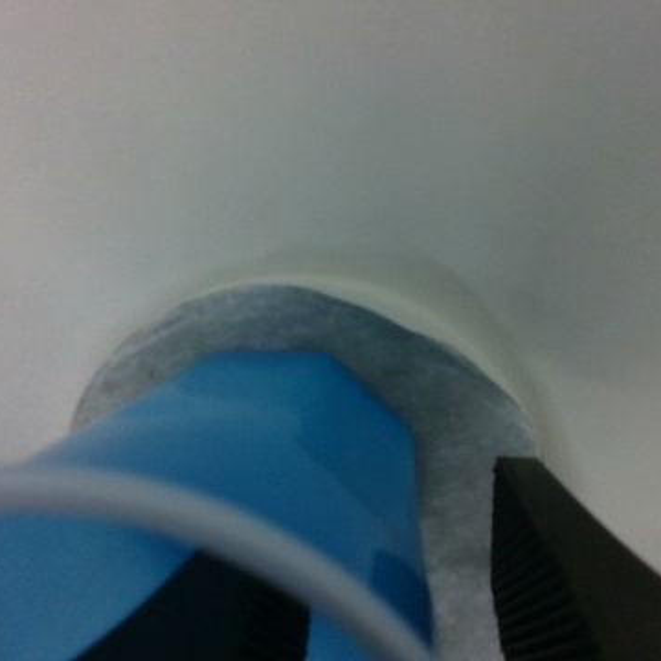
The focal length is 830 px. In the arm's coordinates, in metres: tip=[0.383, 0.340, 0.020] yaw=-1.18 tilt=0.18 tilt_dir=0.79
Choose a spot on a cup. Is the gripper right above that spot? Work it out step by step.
Cup: at (280, 458)
Spot straight below the gripper: (412, 518)
Offset right in the image: about -0.020 m
Offset up in the image: about 0.012 m
Image right, in the arm's axes = (cos(yaw), sin(yaw)) = (cos(-1.18), sin(-1.18)) = (0.381, -0.925)
Image up, in the arm's axes = (-sin(yaw), cos(yaw)) = (0.925, 0.381)
Move = offset right * image right + offset up * image up = -0.020 * (0.381, -0.925) + 0.012 * (0.925, 0.381) = (0.003, 0.023) m
Goal = tip + move = (0.383, 0.340) + (0.003, 0.023) = (0.386, 0.363) m
Distance to move = sqrt(0.003^2 + 0.023^2) = 0.023 m
Lined up (within 0.02 m)? 0.023 >= 0.02, so no
